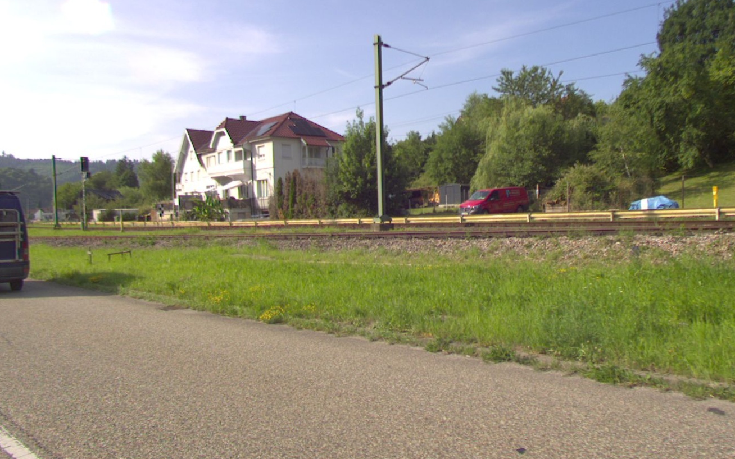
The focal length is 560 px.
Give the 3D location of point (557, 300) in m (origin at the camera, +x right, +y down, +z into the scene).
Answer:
(2.54, 0.92, 7.34)

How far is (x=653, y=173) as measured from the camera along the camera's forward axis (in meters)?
35.9

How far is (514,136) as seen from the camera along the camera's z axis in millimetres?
40098

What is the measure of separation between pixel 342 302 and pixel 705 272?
574 cm

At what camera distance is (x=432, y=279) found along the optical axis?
10.4m

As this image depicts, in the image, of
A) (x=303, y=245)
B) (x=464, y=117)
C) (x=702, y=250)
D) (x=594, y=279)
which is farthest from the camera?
(x=464, y=117)

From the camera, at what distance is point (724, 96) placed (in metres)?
39.9

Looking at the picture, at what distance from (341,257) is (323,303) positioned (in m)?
6.71

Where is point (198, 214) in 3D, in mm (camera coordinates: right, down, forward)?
(-18418, -1570, 62454)

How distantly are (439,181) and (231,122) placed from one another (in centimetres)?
2603

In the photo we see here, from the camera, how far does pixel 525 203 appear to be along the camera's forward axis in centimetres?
3599

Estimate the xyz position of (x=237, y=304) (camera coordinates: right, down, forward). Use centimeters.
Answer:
(-235, 132, 1036)

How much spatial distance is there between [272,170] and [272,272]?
46.8 metres

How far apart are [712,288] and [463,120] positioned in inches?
2044

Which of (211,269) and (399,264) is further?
(211,269)

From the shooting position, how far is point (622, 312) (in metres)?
6.63

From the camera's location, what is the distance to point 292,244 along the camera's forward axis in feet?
64.7

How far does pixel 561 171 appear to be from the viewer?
3841 centimetres

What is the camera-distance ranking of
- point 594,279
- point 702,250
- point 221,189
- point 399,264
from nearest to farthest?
1. point 594,279
2. point 702,250
3. point 399,264
4. point 221,189

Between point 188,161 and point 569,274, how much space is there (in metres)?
72.7

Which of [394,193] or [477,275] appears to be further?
[394,193]

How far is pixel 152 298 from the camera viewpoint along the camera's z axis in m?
12.5
